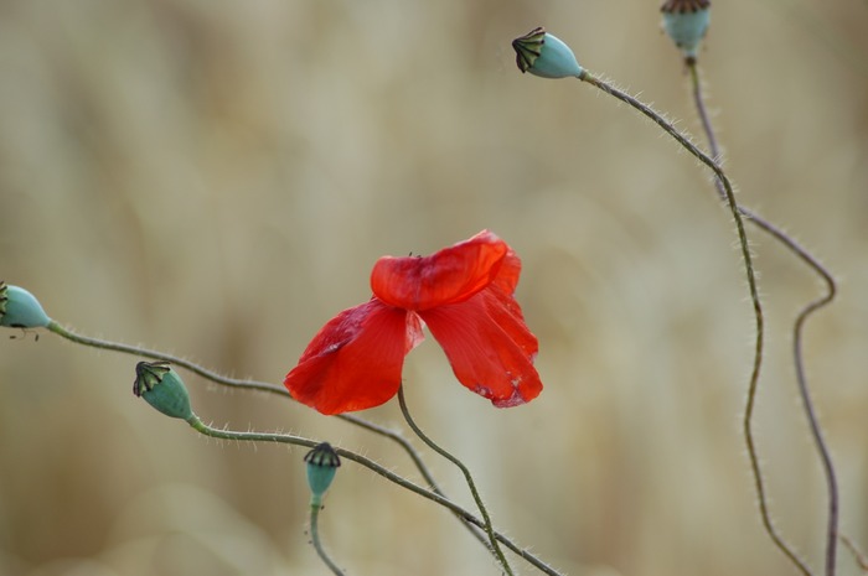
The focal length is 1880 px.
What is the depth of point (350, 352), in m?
0.410
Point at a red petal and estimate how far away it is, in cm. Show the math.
Location: (355, 359)
Edges: (298, 400), (414, 315)
Span in pixels = sqrt((414 - 298)^2 + (400 - 315)^2) = 144 px
True span ≈ 3.2 cm
Depth = focal length * true span / span in pixels = 1880 * 3.2 / 144 = 41.8 cm
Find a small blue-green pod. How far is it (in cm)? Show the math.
Location: (546, 56)
Edges: (512, 41), (583, 73)
Span in pixels = sqrt((583 - 512)^2 + (73 - 41)^2) = 78 px
True span ≈ 1.7 cm
Depth = focal length * true span / span in pixels = 1880 * 1.7 / 78 = 41.0 cm
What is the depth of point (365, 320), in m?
0.421
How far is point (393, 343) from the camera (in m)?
0.417
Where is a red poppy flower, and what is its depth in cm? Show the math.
Location: (450, 317)
Edges: (287, 377), (517, 302)
Span in pixels = sqrt((517 - 287)^2 + (377 - 302)^2) = 242 px
True span ≈ 5.4 cm
Depth = focal length * true span / span in pixels = 1880 * 5.4 / 242 = 42.0 cm
